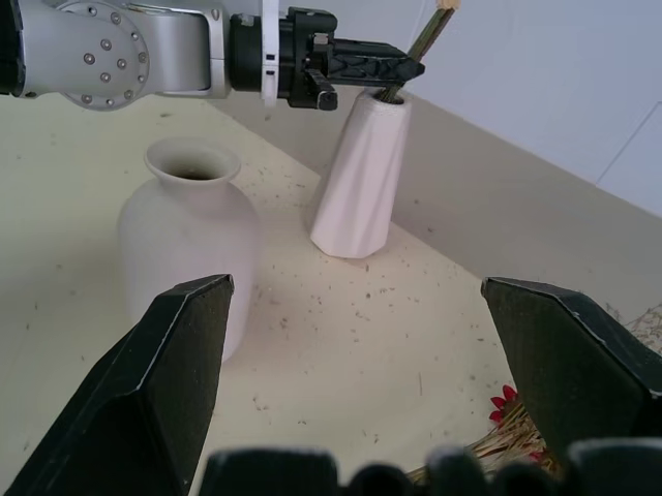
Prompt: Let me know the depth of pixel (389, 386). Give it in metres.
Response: 0.298 m

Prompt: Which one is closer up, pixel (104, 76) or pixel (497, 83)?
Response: pixel (104, 76)

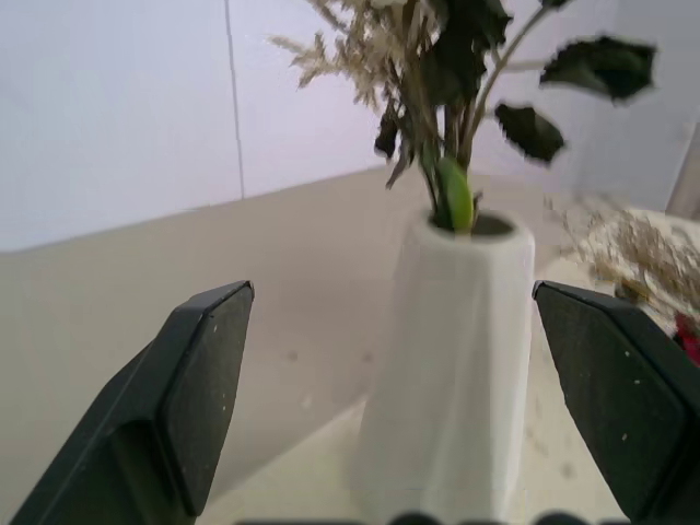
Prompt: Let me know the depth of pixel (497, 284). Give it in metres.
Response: 0.136 m

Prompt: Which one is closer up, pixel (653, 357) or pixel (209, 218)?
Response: pixel (653, 357)

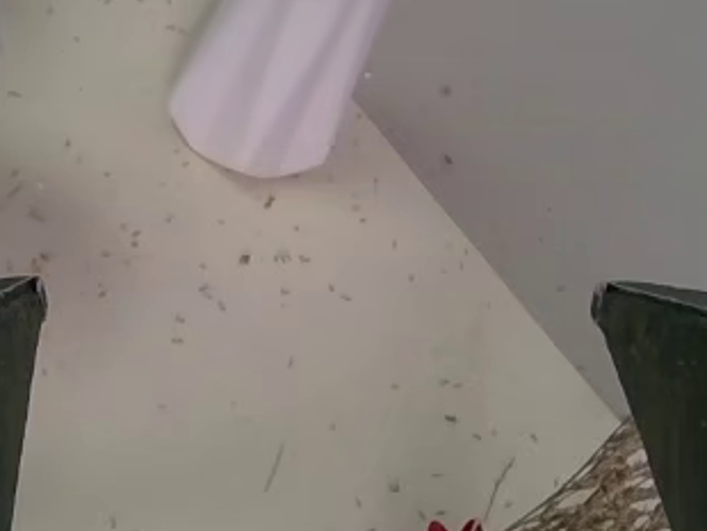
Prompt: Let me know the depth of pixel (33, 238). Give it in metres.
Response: 0.326 m

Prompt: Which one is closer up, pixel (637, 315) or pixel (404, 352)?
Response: pixel (637, 315)

